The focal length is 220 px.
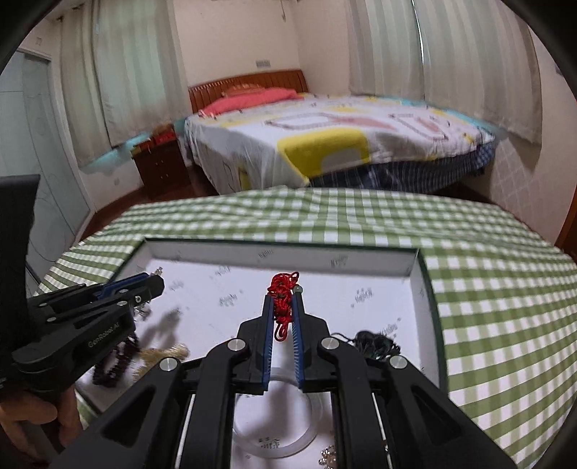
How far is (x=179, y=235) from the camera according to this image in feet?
1.009

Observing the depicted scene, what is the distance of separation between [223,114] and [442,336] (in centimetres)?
190.3

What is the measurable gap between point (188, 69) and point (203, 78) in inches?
8.08

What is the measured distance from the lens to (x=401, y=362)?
6.0 cm

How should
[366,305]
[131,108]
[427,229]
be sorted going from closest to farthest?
1. [366,305]
2. [427,229]
3. [131,108]

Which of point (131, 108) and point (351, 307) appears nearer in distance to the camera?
point (351, 307)

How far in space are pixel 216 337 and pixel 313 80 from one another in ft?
9.177

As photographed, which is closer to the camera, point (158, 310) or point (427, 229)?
point (158, 310)

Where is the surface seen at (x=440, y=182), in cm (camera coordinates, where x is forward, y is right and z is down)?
(68.8, 63.9, -26.1)

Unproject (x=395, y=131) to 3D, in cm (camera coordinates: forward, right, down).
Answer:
(50.4, 32.6, -33.0)

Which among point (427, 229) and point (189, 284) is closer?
point (189, 284)

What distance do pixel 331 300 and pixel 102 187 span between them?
2644 millimetres

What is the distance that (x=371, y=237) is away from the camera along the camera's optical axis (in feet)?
0.766

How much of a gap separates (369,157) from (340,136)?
0.297 feet

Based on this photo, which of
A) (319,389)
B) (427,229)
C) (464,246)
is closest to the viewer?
(319,389)

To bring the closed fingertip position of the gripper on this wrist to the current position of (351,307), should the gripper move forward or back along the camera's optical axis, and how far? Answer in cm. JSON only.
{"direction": "forward", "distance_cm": 5.3}

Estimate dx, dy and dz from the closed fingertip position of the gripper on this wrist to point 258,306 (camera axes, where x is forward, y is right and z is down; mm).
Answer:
(70, -22, 18)

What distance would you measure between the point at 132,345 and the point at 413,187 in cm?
77.6

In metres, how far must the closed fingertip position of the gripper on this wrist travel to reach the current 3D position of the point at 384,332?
0.094

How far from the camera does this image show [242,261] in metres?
0.237

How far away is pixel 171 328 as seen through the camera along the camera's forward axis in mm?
189

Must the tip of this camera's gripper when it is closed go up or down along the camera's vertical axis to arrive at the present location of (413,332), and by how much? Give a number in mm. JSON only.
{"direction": "down", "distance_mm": 34}

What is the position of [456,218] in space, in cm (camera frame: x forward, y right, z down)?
(28.5, 29.8, -5.0)

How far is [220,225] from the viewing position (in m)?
0.304

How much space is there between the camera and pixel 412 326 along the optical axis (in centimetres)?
15.5

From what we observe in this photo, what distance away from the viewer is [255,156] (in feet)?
1.552

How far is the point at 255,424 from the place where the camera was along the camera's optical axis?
0.117m
